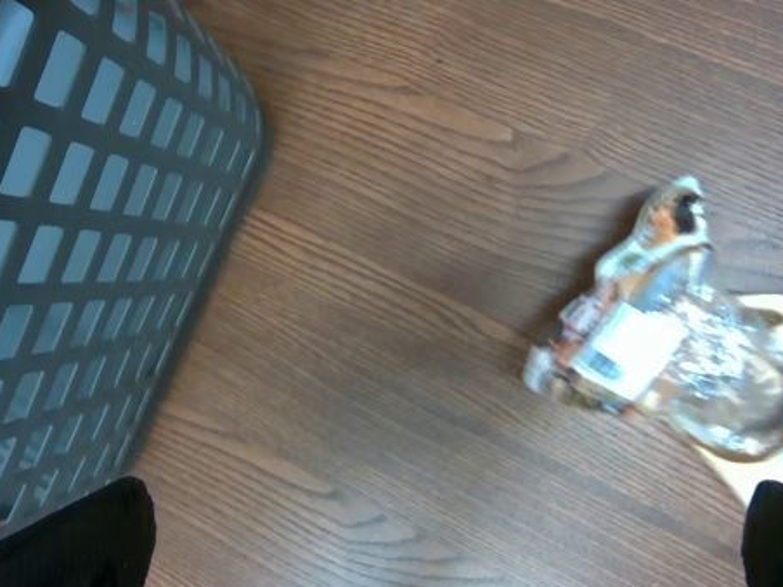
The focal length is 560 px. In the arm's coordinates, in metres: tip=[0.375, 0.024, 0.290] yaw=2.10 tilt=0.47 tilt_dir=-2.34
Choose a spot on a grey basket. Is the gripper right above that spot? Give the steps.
Grey basket: pixel (80, 153)
Where the gripper would land: (498, 360)
Gap right in the image ≈ -0.175 m
Gap up in the image ≈ 0.099 m
Image right, in the arm's axes = (cos(yaw), sin(yaw)) = (cos(2.10), sin(2.10)) = (-0.505, 0.863)
Image up, in the arm's axes = (-sin(yaw), cos(yaw)) = (-0.863, -0.505)
Move = gap right × image right + gap up × image up = -0.175 × (-0.505, 0.863) + 0.099 × (-0.863, -0.505) = (0.003, -0.201) m
Target = tip + move = (0.375, 0.024) + (0.003, -0.201) = (0.378, -0.177) m
Distance to move = √(0.003² + (-0.201)²) = 0.201 m
Lined up (within 0.02 m)? 0.201 ≥ 0.02, so no
